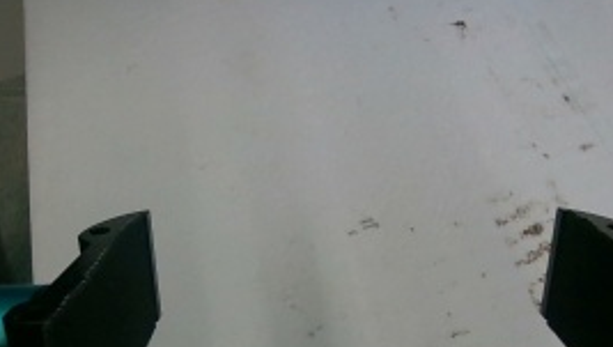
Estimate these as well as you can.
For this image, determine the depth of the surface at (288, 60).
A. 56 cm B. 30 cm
B
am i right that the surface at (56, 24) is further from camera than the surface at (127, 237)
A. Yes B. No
A
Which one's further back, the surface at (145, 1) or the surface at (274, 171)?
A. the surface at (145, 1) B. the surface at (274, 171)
A
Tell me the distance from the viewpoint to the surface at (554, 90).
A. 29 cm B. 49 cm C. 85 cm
A
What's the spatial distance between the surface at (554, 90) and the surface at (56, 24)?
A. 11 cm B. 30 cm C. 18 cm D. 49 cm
B
